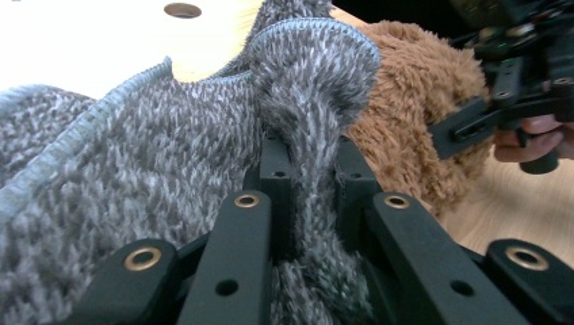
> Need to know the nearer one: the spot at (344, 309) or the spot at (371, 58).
the spot at (344, 309)
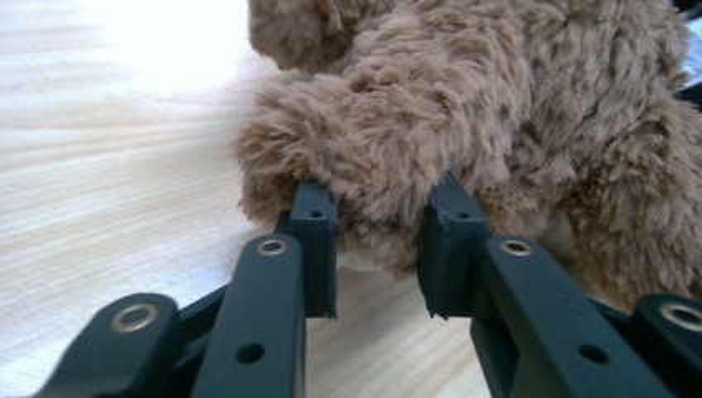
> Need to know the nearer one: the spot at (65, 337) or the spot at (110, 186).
the spot at (65, 337)
